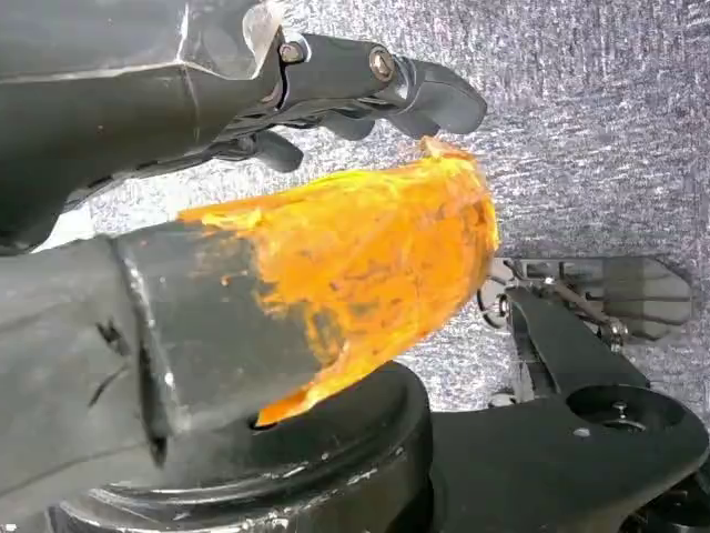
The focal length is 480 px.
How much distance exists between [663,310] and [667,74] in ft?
0.74

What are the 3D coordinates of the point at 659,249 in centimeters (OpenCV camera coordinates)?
(30.4, -1.7, 46.7)

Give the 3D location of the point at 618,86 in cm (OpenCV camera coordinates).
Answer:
(26.3, -18.0, 46.8)

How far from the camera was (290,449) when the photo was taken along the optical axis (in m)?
0.12

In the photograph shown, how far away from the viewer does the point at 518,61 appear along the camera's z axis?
0.52m

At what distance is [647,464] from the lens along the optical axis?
0.550 ft

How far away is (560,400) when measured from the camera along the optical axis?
0.22 metres

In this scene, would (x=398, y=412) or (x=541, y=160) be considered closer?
(x=398, y=412)

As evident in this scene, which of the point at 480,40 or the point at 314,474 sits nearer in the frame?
the point at 314,474

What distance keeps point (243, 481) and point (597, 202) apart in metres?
0.49

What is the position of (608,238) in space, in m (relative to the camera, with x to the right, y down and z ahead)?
(0.266, -0.030, 0.493)

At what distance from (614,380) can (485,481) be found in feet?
0.38

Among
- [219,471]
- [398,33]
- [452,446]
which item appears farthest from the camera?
[398,33]

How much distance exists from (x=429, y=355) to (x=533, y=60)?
1.243 feet

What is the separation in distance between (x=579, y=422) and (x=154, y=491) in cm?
16.8

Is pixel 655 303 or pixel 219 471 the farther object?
pixel 655 303

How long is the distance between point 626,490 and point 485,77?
0.49 metres

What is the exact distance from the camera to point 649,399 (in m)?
0.22

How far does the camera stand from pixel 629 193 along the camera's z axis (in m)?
0.48

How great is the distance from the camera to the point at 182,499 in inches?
4.17

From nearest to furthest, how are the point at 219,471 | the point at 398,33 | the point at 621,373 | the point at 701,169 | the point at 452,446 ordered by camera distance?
the point at 219,471, the point at 452,446, the point at 621,373, the point at 701,169, the point at 398,33

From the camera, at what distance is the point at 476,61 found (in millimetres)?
543

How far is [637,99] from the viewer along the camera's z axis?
0.46 meters
